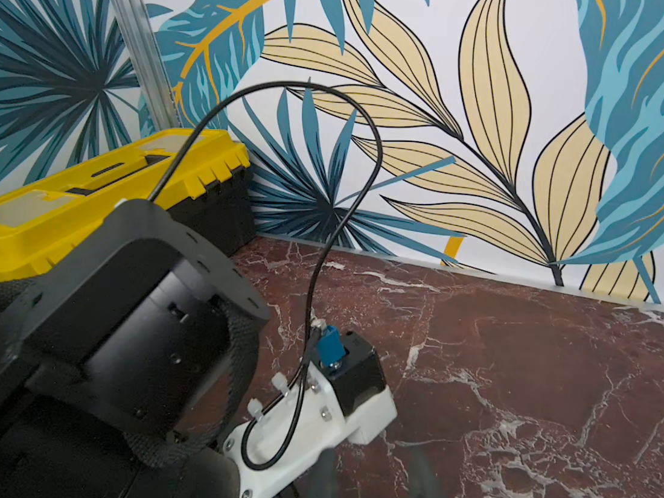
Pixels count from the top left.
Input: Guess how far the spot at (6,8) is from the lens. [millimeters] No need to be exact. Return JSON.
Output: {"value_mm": 566}
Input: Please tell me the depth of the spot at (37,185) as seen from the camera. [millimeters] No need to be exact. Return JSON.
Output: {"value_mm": 556}
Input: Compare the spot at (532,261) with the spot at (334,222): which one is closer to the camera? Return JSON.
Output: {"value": "spot at (532,261)"}
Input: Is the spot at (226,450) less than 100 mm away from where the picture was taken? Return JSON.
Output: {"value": false}
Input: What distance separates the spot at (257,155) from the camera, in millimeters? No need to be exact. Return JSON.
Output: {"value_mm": 710}
